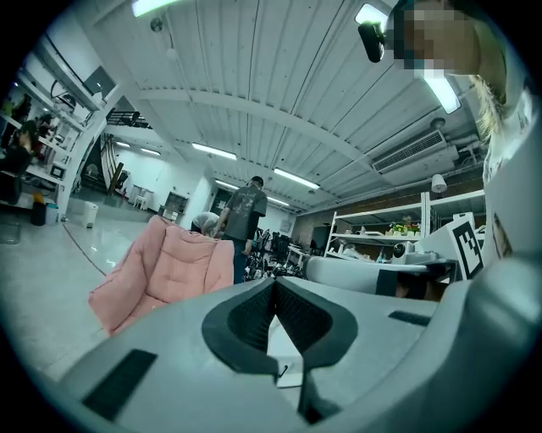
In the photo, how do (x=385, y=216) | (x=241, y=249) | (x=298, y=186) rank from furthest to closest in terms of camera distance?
1. (x=298, y=186)
2. (x=385, y=216)
3. (x=241, y=249)

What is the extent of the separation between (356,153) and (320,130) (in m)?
0.766

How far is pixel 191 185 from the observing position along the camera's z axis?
14.273 ft

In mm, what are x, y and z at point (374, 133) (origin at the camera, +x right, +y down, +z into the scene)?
(1648, -1288, 1491)

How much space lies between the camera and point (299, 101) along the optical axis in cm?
140.0

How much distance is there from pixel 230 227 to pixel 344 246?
88.64 inches

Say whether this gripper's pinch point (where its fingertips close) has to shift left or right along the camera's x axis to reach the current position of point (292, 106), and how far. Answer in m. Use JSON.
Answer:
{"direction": "right", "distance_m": 0.309}

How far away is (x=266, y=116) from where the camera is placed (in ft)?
5.734

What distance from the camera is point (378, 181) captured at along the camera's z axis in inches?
101.35

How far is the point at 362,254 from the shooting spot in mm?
1895

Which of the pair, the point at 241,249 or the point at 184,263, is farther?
the point at 241,249

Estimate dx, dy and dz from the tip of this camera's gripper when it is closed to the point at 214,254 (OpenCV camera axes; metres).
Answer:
(-0.413, 0.244, 0.753)

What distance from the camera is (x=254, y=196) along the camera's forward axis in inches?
56.80

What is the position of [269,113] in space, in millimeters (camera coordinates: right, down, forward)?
(-14, -1567, 1693)

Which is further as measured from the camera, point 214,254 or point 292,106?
point 292,106

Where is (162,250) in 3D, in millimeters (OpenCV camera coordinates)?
(-719, 244, 684)

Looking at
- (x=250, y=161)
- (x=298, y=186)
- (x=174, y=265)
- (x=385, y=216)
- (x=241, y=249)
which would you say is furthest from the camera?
(x=298, y=186)

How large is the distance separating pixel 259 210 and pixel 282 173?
6.423 feet

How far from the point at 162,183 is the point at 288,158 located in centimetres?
484.8

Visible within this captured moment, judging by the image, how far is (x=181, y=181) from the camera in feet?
14.058

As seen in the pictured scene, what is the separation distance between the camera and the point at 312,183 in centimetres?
301.2

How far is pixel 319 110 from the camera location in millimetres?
1489

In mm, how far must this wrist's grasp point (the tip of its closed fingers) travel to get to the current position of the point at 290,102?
2129

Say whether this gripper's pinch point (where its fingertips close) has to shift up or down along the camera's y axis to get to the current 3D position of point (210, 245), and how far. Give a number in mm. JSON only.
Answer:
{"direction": "down", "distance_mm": 182}

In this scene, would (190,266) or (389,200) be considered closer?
(190,266)

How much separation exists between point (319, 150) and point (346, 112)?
98.1 cm

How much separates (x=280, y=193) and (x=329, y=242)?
3031 millimetres
